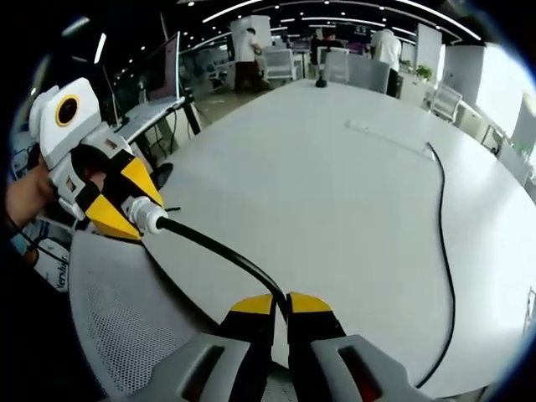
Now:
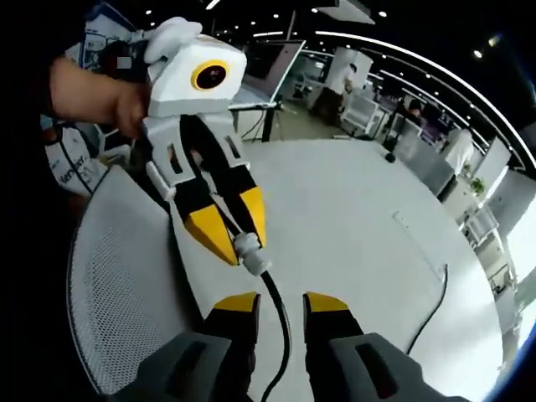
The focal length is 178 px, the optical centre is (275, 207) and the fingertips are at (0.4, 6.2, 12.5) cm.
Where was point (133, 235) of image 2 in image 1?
[117, 279]
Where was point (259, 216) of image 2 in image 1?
[145, 180]
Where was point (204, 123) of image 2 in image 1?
[87, 144]
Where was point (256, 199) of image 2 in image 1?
[139, 168]
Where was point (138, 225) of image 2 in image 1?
[118, 269]
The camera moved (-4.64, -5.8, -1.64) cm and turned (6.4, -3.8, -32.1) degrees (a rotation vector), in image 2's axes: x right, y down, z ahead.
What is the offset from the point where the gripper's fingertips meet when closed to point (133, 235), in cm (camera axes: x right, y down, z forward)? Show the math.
Match in image 1: (117, 279)
Lens distortion: too large to triangulate
Depth ≈ 20.6 cm
Right of the camera ≈ -21.8 cm
Down from the camera ≈ 4.3 cm
Offset = (right, down, depth) - fingertips = (-21.8, 4.3, 20.6) - (0.4, 6.2, 12.5) = (-22.2, -1.9, 8.1) cm
Is that point where the fingertips would close? no
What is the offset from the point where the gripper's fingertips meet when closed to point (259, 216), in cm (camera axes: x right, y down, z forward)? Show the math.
Match in image 1: (145, 180)
Lens distortion: too large to triangulate
Depth ≈ 13.9 cm
Right of the camera = (x - centre x) * depth / focal length = (259 - 275) * 13.9 / 178 = -1.2 cm
Down from the camera = (y - centre y) * depth / focal length = (216 - 207) * 13.9 / 178 = 0.7 cm
Offset = (right, down, depth) - fingertips = (-1.2, 0.7, 13.9) - (0.4, 6.2, 12.5) = (-1.6, -5.5, 1.4) cm
Is that point where the fingertips would close? no
